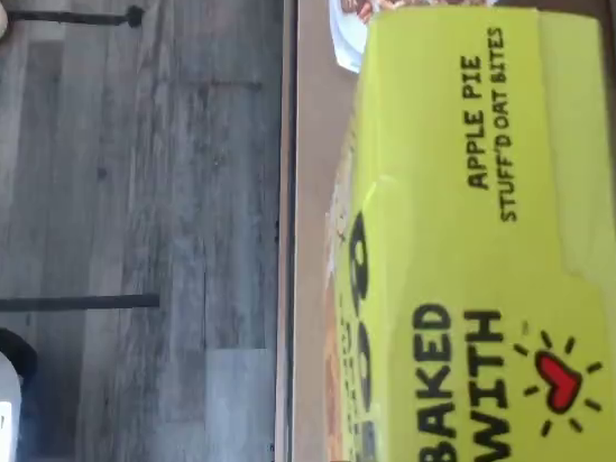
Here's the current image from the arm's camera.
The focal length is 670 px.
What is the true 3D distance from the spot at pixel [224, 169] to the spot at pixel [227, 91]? 13.5 centimetres
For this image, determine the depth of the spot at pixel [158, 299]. 99.7 centimetres
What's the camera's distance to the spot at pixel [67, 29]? 110.7 centimetres
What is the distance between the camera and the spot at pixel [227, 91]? 109.6 centimetres
